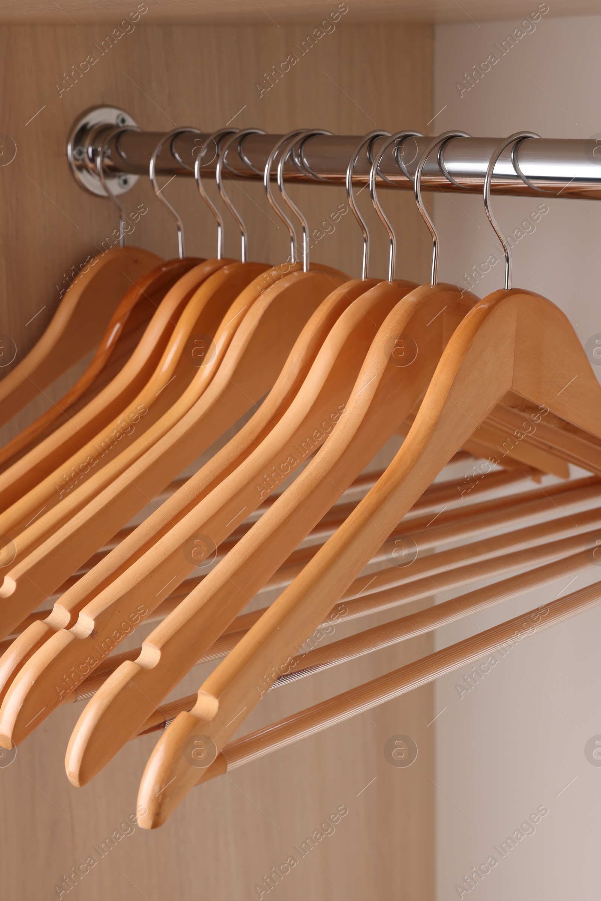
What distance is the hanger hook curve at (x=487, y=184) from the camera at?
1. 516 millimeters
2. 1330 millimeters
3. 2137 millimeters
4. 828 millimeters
1. 516 millimeters
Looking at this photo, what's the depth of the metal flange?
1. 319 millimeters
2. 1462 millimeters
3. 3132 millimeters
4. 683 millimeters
4. 683 millimeters
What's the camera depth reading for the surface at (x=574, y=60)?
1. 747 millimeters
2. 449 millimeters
1. 747 millimeters
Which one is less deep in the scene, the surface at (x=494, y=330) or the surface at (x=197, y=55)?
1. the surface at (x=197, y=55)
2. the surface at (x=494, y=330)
2. the surface at (x=494, y=330)
